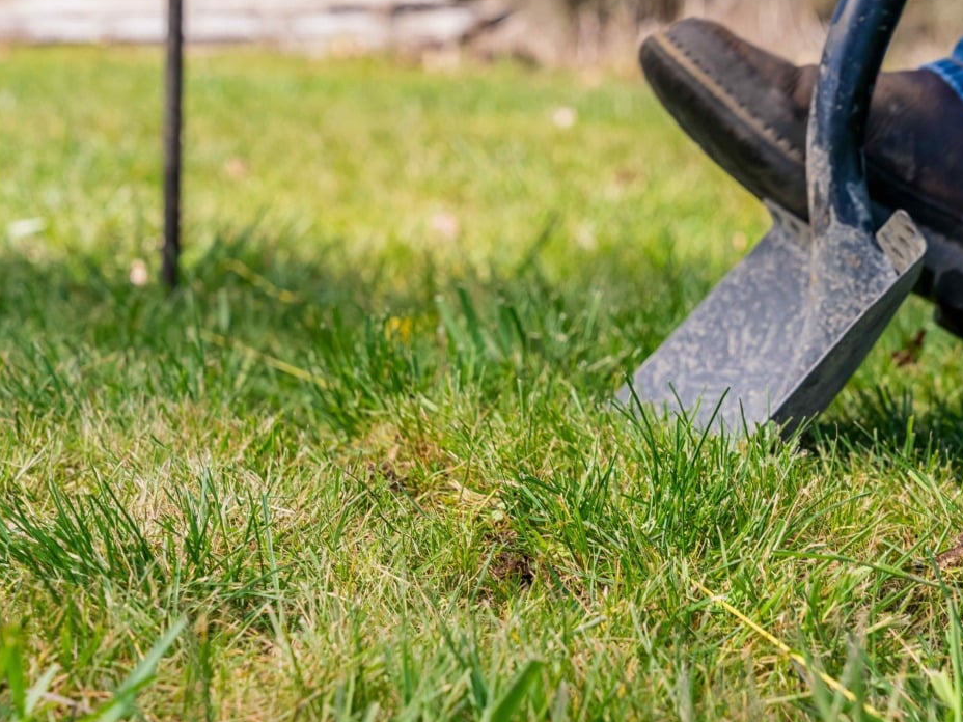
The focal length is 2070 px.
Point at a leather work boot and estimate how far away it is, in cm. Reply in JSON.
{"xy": [923, 178], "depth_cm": 109.6}
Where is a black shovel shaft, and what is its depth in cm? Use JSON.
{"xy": [879, 9], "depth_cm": 104.5}
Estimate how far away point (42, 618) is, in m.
0.867
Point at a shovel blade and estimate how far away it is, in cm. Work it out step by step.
Location: (782, 325)
Opposite edges: (663, 411), (918, 232)
Span in the image = √((918 - 663)² + (411 - 232)²) = 312 px
Real span ≈ 16.0 cm
Depth = focal length · real span / span in the image = 2070 · 16.0 / 312 = 106.2 cm
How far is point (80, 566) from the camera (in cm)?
89.8
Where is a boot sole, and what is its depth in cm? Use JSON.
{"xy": [947, 269], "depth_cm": 109.2}
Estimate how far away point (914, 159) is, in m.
1.096
